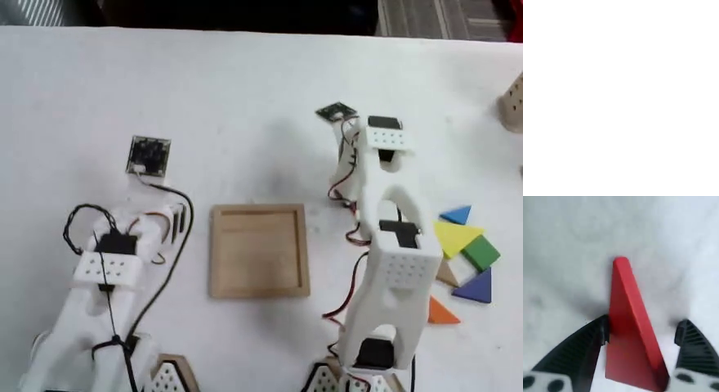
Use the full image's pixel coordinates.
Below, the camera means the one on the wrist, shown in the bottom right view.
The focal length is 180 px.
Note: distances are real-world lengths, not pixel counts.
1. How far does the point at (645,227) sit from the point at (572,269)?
4.4 centimetres.
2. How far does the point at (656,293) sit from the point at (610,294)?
2.6 centimetres.
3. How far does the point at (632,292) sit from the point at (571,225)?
4.3 centimetres.
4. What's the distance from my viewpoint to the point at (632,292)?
9.1 centimetres.
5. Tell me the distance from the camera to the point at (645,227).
8.5 centimetres.
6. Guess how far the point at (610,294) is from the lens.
10.6 centimetres.
